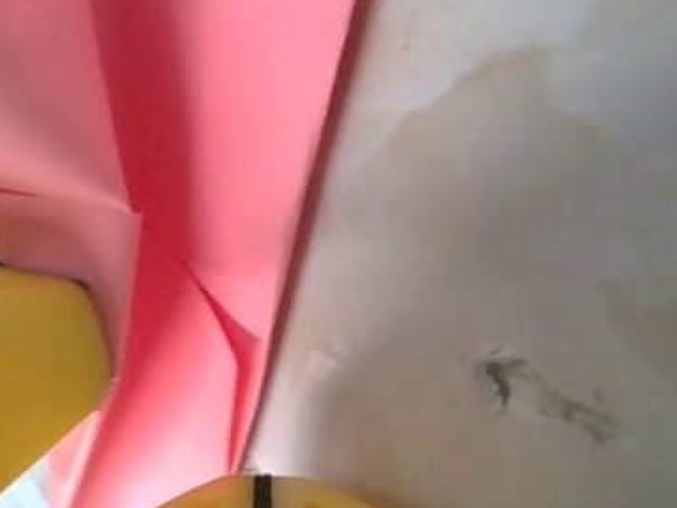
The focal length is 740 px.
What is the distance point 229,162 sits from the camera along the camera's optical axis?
3.18 inches

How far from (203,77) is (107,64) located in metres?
0.013

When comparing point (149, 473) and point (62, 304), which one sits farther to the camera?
point (149, 473)

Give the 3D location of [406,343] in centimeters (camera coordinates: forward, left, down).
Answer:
(8.1, -0.7, 1.0)

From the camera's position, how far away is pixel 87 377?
0.279ft

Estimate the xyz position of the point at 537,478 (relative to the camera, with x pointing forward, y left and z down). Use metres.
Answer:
(0.073, -0.019, 0.022)

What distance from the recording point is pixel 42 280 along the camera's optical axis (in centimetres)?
8.2

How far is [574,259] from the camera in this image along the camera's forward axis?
0.065 m

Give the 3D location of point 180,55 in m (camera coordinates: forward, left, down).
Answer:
(0.079, 0.017, -0.022)

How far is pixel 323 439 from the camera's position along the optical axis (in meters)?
0.095

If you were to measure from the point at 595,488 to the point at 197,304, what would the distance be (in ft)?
0.160

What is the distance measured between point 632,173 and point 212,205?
1.76 inches

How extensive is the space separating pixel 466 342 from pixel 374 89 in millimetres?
27

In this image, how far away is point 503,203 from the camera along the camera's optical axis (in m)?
0.068

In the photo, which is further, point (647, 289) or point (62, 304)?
point (62, 304)

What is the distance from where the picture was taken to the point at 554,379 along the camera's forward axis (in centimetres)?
6.9

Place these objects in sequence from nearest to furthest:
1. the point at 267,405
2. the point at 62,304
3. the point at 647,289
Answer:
the point at 647,289 < the point at 62,304 < the point at 267,405

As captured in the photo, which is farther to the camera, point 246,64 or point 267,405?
point 267,405

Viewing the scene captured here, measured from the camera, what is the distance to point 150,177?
8.7 cm

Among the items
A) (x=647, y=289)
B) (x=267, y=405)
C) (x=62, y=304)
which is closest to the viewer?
(x=647, y=289)

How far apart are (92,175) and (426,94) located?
40 mm

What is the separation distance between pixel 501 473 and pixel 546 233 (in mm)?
26

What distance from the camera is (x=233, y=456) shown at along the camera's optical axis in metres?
0.100
